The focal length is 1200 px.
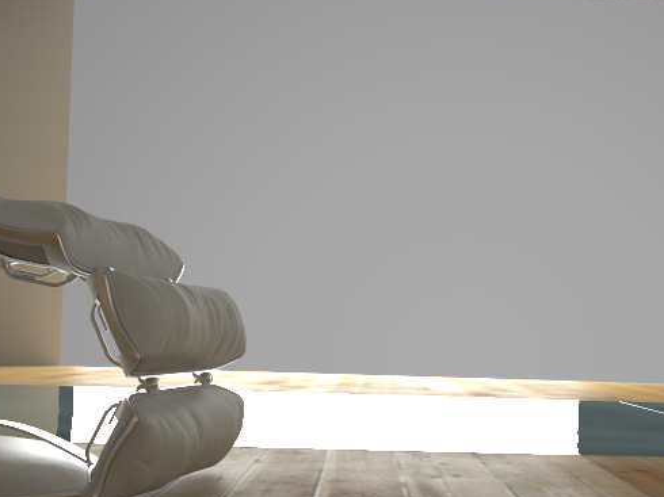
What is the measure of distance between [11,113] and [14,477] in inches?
248

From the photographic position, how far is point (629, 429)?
125 inches

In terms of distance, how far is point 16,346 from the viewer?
7.54m

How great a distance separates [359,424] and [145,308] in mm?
1698

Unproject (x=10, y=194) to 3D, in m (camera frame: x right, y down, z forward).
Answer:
(-1.94, -0.32, 7.61)

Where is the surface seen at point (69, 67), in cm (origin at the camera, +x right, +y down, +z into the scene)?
(-159, -110, 765)

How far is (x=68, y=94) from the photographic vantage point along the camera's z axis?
764 centimetres

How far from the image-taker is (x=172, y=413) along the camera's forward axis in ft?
5.31

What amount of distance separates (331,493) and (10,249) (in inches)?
22.0

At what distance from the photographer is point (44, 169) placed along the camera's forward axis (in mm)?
7613

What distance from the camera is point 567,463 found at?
2232 millimetres

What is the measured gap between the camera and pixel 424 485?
6.08 ft

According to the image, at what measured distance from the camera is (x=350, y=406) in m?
3.93

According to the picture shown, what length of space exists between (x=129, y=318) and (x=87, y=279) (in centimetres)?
8

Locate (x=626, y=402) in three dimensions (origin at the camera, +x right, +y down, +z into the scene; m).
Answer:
(1.18, 0.62, 4.70)

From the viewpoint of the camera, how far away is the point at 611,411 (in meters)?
4.09
